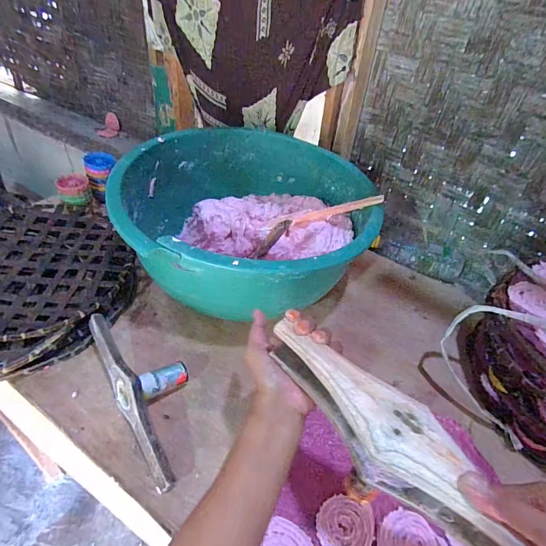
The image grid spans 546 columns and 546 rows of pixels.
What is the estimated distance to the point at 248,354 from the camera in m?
0.405

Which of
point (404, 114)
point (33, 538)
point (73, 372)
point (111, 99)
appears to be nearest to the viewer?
point (73, 372)

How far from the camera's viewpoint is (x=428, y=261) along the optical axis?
2.999 ft

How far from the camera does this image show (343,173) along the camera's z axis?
0.730m

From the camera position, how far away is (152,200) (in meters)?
0.715

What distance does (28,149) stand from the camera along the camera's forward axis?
1.594m

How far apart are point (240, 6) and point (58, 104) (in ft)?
3.384

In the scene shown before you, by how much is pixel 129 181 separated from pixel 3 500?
1243mm

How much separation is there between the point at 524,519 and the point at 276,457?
0.660 ft

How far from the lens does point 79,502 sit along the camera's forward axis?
1209 mm

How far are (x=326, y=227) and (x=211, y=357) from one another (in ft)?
0.985

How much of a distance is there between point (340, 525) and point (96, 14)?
4.870 feet

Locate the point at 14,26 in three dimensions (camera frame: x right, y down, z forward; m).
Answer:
(-1.008, -0.964, 1.439)

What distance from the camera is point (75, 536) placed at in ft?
3.786

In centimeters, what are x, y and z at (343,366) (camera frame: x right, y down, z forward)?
(6.6, 8.7, 34.6)

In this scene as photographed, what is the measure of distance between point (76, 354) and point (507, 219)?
2.894 feet

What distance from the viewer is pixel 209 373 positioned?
578mm

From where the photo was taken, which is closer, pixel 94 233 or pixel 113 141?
pixel 94 233

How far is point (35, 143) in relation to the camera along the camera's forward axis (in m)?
1.566

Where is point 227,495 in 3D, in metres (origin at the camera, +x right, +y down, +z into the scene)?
(-0.042, 0.206, 0.341)

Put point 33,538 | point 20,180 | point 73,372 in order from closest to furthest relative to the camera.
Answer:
point 73,372
point 33,538
point 20,180

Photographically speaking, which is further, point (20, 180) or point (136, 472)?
point (20, 180)

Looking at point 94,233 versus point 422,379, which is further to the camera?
point 94,233
